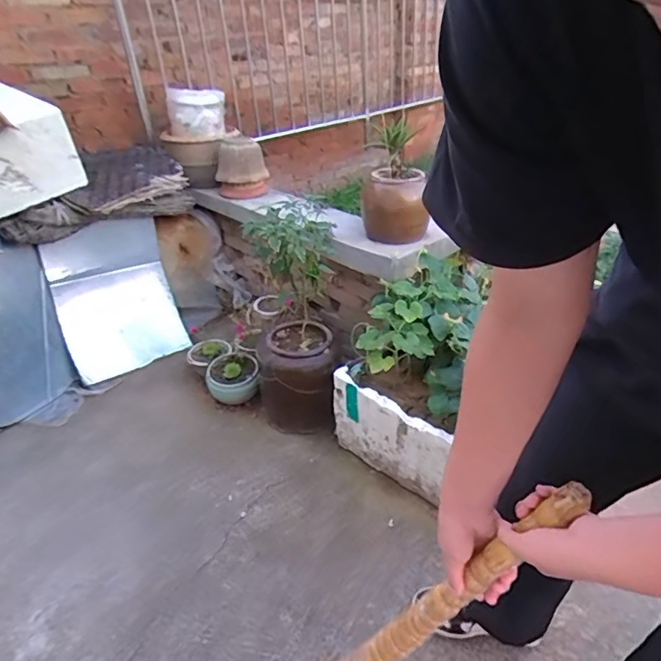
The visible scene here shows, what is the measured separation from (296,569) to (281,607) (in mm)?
95

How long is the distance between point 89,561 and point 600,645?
118.8 cm

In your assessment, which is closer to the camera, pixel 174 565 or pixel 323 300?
pixel 174 565

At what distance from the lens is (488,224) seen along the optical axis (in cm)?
36.1

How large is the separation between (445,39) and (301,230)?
1068 millimetres

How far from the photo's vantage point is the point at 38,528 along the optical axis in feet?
4.27

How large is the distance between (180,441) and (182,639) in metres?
0.60

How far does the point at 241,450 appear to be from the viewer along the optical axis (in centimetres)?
151.6

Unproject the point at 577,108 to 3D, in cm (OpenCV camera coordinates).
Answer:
(13.8, -12.5, 27.6)

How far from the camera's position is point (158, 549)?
1238 mm

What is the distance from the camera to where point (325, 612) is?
1112mm

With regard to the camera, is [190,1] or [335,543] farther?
[190,1]

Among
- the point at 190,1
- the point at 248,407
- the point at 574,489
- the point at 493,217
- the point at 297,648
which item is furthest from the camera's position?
the point at 190,1

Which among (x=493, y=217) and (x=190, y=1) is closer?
(x=493, y=217)

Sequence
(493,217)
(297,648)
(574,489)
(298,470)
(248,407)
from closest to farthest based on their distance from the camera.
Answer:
(493,217) → (574,489) → (297,648) → (298,470) → (248,407)

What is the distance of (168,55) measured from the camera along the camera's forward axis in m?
2.08

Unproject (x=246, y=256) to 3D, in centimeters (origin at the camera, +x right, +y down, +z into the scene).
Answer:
(-37.2, -33.0, 218.1)

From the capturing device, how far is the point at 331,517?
4.354 feet

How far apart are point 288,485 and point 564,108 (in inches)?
50.72

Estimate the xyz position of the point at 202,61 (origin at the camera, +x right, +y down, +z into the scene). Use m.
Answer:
(-0.557, -1.173, 2.140)

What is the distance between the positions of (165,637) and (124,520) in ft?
1.17

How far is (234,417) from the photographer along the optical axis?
1.61 metres

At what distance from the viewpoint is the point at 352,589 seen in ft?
3.79
